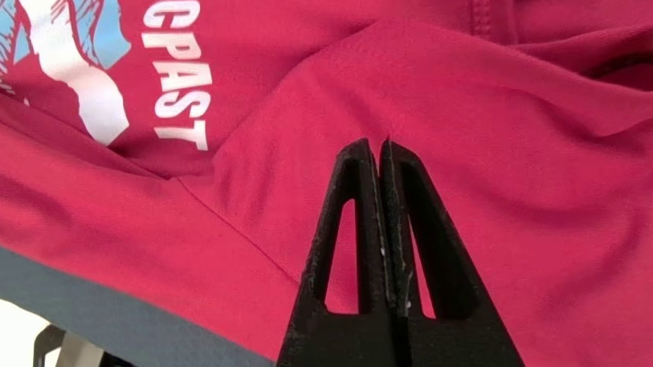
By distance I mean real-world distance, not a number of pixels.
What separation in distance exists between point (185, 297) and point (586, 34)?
6.95 inches

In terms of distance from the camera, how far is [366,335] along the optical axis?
8.1 centimetres

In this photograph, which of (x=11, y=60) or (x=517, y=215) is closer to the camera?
(x=517, y=215)

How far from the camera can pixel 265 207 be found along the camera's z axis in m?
0.191

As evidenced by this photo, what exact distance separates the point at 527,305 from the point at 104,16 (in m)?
0.202

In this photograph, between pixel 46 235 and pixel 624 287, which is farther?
pixel 46 235

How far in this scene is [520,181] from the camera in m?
0.166

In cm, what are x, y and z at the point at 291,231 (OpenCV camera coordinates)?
(-1.3, 1.7, 18.8)

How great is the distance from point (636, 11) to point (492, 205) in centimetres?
7.3

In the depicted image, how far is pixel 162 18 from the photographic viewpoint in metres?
0.210

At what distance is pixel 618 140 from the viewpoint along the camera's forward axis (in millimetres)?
163

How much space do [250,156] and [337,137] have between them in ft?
0.121

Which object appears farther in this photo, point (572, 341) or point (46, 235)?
point (46, 235)

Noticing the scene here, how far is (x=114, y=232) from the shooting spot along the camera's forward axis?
22.7cm

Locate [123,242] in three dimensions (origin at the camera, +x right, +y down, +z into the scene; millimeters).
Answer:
(-88, 26, 226)

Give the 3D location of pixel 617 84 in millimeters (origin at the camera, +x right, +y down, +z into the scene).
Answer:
(86, -29, 151)

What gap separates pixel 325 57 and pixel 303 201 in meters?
0.051

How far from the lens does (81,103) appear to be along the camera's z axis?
236 mm

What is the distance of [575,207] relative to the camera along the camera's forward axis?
16.7 centimetres

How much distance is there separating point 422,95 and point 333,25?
46mm

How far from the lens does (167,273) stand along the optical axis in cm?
21.7
